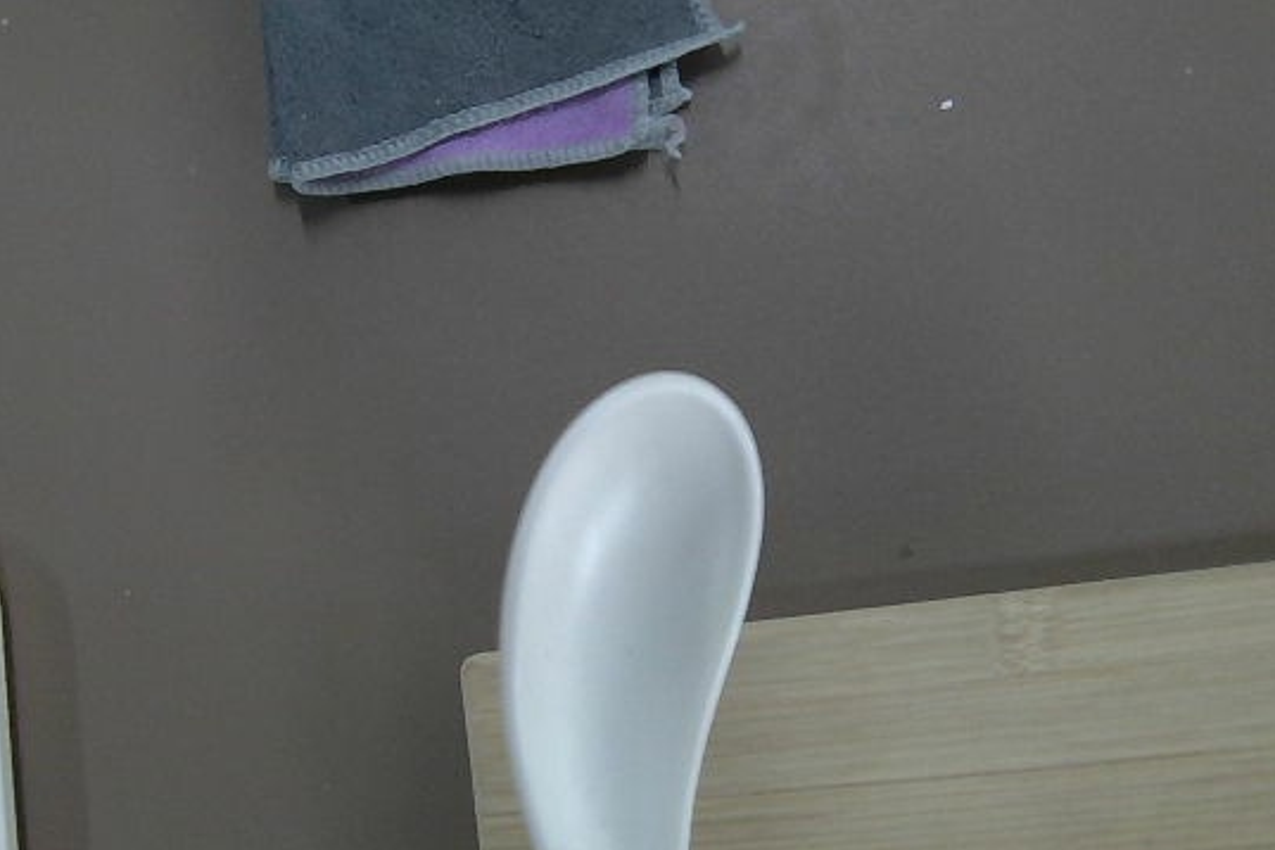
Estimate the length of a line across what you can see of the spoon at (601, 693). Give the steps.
Real span: about 3.2 cm
Edges: (504, 678), (713, 711)
Span in the image = sqrt((713 - 504)^2 + (711 - 678)^2) = 212 px
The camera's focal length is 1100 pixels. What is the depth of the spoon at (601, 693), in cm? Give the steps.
Distance = focal length * real span / span in the image = 1100 * 3.2 / 212 = 16.6 cm
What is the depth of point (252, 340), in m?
0.329
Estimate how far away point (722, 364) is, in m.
0.304
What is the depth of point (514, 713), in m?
0.157
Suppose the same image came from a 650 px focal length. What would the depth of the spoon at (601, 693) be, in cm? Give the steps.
Distance = focal length * real span / span in the image = 650 * 3.2 / 212 = 9.8 cm
